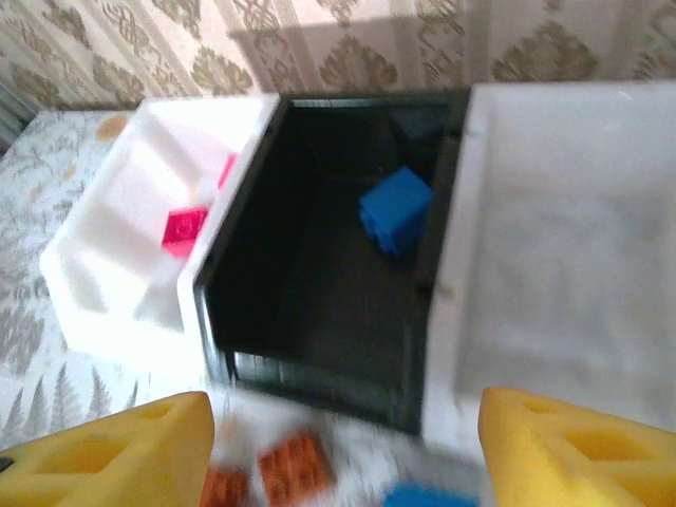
Relative to the gripper, how far over to the left or right is the black bin seen at <306, 296>? Answer in cm. A rough figure will do. Write numbers in words.
two centimetres left
Robot, how far forward along the tool axis is the blue brick seen at <396, 211> from your fingertips? Answer in cm. A rough figure will do. Write numbers in words.
seventeen centimetres
Camera view: the blue brick seen at <396, 211> left or right of the gripper?
right
